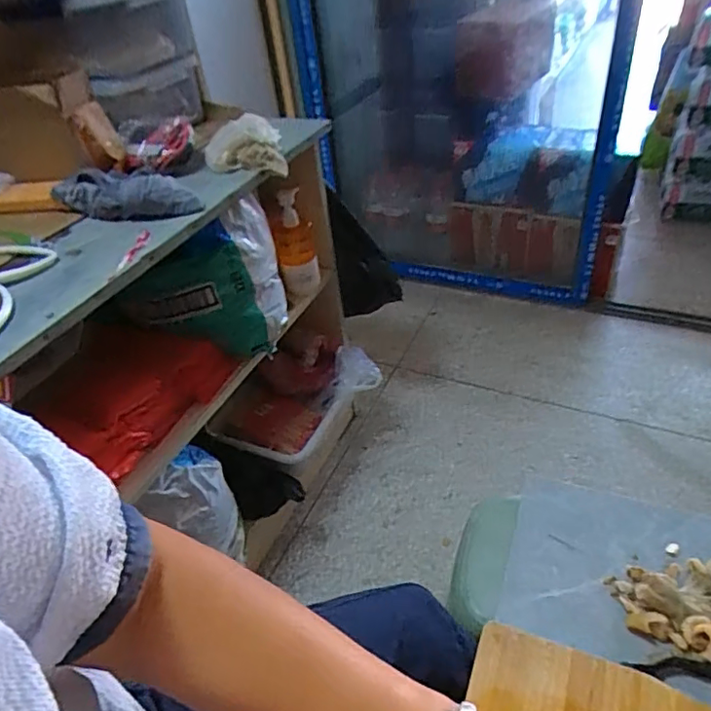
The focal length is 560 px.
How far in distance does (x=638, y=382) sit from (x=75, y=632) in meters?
1.611

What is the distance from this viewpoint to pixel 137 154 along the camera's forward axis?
90.1 centimetres

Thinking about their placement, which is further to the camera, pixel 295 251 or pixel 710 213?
pixel 710 213

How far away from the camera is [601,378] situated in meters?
1.595

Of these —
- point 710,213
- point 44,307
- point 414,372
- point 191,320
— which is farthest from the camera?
point 710,213

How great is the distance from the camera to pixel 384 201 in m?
2.289

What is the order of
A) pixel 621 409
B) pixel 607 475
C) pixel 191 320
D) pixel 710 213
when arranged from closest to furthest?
pixel 191 320
pixel 607 475
pixel 621 409
pixel 710 213

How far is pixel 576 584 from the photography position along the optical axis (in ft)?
1.329

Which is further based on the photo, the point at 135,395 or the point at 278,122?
the point at 278,122

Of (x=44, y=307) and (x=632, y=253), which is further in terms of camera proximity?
(x=632, y=253)

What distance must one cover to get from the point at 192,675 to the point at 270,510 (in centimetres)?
88.4

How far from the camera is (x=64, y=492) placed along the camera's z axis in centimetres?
26.3

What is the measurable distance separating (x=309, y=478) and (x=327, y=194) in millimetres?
637

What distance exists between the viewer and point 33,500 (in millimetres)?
245

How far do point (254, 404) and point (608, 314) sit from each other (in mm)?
1231

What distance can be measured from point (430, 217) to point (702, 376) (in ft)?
3.482

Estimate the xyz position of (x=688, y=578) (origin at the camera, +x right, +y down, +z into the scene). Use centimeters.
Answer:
(23.7, 15.8, 39.5)

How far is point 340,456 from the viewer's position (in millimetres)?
1446

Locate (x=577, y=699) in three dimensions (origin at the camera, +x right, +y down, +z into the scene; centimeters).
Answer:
(13.3, 20.6, 33.3)

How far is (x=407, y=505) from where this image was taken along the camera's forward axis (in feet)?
4.299

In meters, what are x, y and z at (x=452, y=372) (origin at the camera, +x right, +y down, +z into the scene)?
(0.300, 0.053, 1.721)

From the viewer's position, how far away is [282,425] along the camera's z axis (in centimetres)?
122.9

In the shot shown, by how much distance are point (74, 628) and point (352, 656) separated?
0.146 meters
